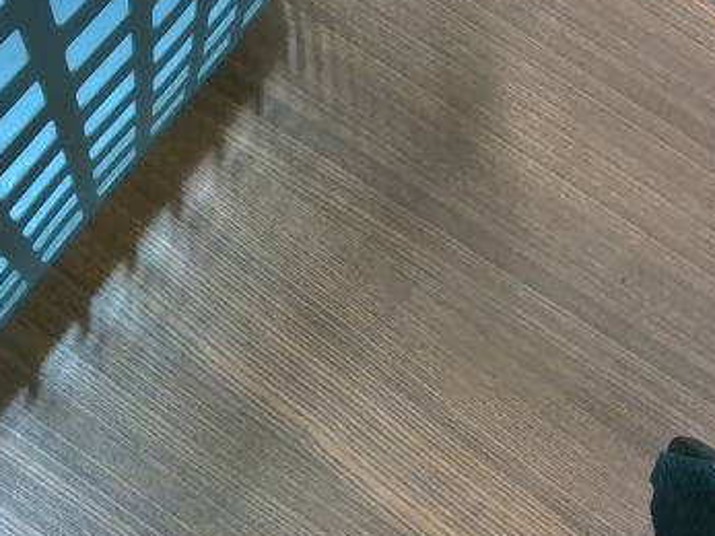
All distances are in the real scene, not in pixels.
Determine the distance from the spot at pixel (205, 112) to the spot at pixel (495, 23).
It comes to 189 mm.

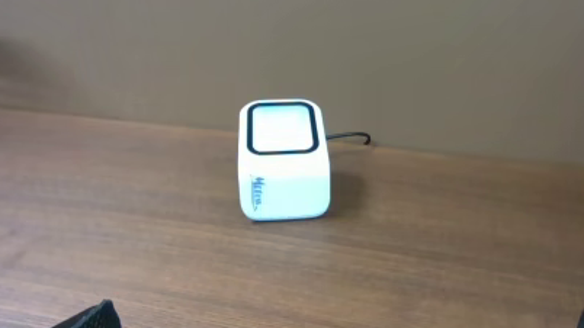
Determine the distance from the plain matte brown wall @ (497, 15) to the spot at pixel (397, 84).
It comes to 146 mm.

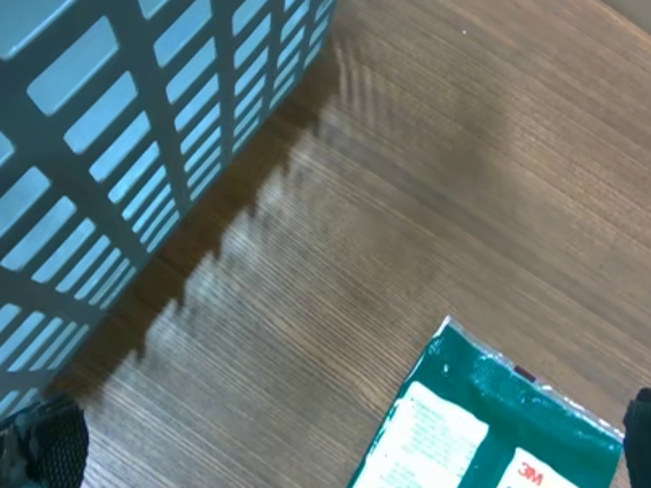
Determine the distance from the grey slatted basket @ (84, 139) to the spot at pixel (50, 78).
It comes to 30 mm.

